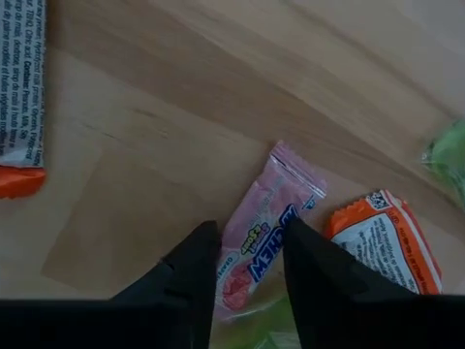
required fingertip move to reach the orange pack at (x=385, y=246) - 50 mm right, 6 mm down and 1 mm back.
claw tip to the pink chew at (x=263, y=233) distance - 8 mm.
